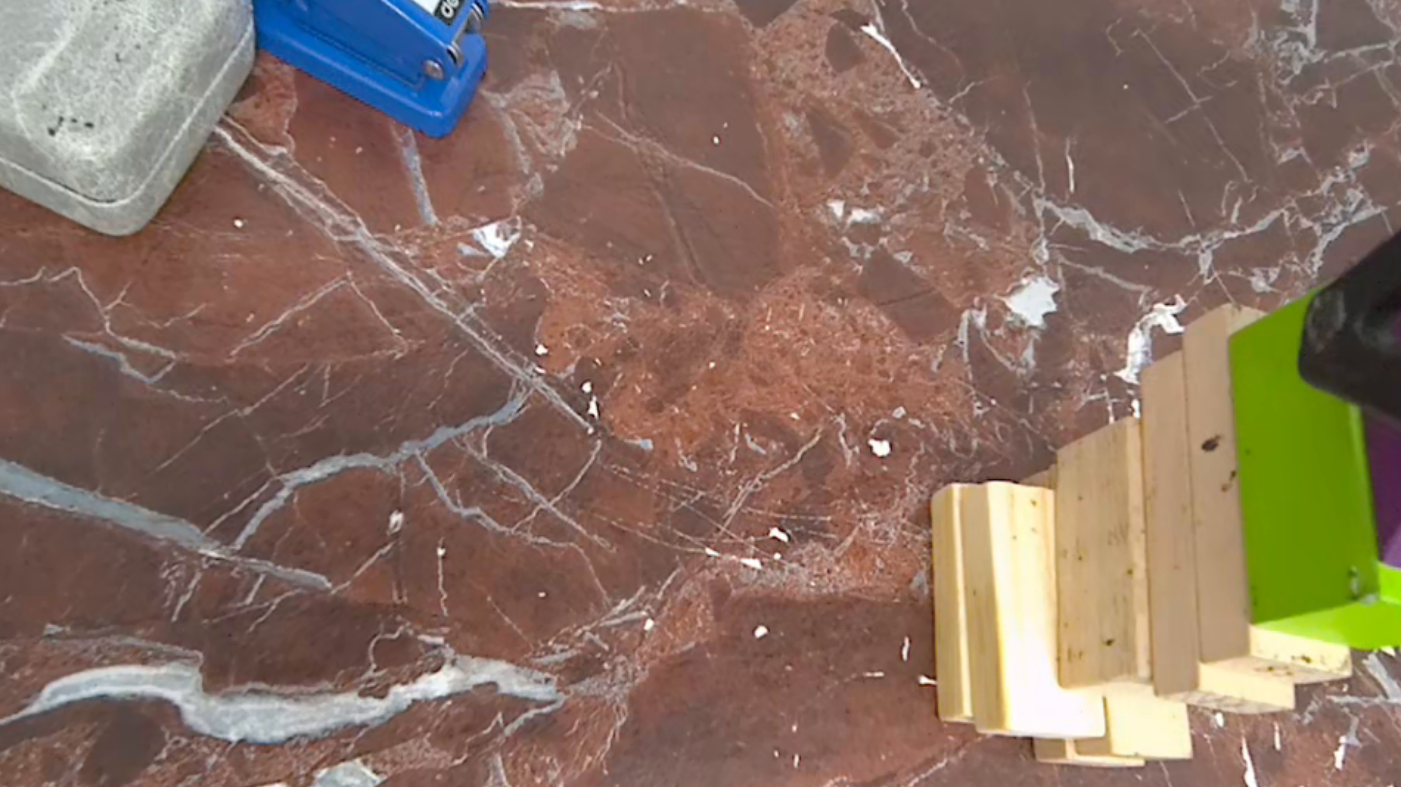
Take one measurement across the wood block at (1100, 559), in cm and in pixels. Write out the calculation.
True size ≈ 6.0 cm
Edge pixels: (1097, 430), (1104, 686)
Size in the image = √((1104 − 1097)² + (686 − 430)²) = 256 px
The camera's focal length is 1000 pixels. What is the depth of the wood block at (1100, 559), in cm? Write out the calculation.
Depth = focal length × true size ÷ size in the image = 1000 × 6.0 ÷ 256 = 23.4 cm
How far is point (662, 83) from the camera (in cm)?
30.7
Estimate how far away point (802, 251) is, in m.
0.304
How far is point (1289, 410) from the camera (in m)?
0.199
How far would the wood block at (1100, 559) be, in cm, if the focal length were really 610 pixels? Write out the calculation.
Depth = focal length × true size ÷ size in the image = 610 × 6.0 ÷ 256 = 14.3 cm
